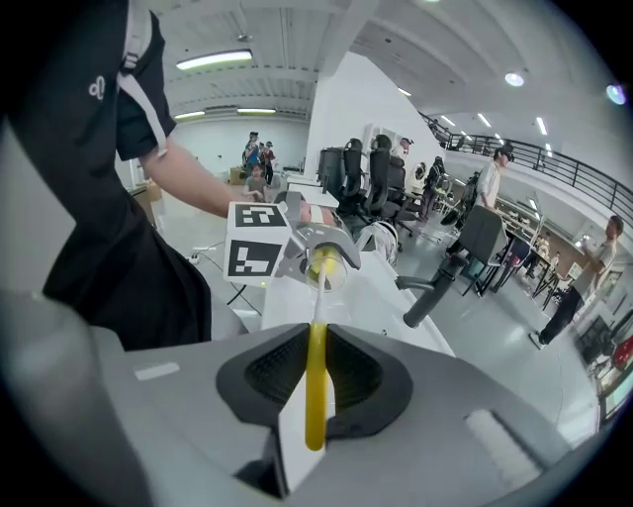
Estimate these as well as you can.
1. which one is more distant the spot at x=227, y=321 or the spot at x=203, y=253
The spot at x=203, y=253
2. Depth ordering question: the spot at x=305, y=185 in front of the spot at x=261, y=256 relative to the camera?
Nope
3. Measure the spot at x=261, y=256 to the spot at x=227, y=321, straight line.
25.8 cm
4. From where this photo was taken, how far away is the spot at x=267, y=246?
14.6 cm
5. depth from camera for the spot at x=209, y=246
165.0 cm
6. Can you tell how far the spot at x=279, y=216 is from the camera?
16.3 cm
